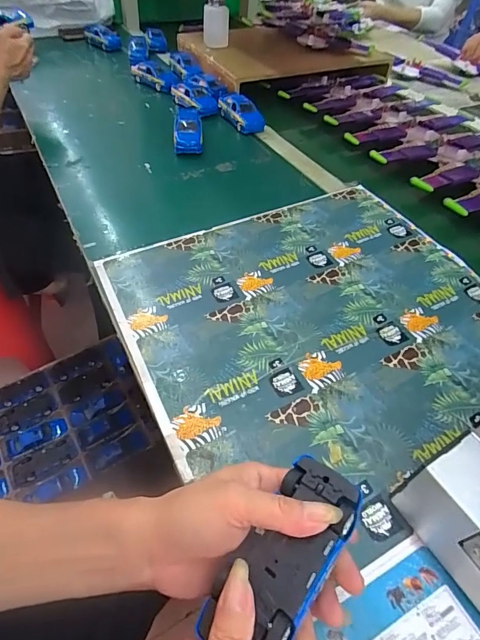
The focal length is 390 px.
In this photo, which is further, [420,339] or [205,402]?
[420,339]

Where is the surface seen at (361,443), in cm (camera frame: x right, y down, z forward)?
(11.3, 11.5, 38.4)

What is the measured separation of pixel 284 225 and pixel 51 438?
750mm

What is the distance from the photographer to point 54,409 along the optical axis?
3.165 feet

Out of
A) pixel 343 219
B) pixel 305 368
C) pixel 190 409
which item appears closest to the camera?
pixel 190 409

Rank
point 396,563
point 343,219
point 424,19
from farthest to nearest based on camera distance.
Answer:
point 424,19 > point 343,219 > point 396,563

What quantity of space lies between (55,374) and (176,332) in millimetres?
712

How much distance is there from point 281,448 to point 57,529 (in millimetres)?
193

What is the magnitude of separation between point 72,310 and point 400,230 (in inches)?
47.10

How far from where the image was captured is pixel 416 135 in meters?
0.77

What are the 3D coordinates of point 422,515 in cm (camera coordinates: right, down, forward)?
(14.8, 15.8, 33.9)

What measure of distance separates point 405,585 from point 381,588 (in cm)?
1.8

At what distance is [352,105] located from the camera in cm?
85.8

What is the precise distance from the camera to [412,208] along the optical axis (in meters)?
0.70

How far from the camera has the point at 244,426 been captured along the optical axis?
385 mm

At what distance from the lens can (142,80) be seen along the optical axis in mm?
944

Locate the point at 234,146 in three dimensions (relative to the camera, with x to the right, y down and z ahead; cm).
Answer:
(-1.1, -35.2, 77.4)

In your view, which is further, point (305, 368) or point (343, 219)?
point (343, 219)

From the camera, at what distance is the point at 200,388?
0.41 metres

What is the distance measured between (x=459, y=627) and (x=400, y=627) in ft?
0.14

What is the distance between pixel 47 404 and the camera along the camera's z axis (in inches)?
38.30

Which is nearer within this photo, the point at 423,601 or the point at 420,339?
the point at 423,601

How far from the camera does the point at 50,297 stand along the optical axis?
1414 millimetres
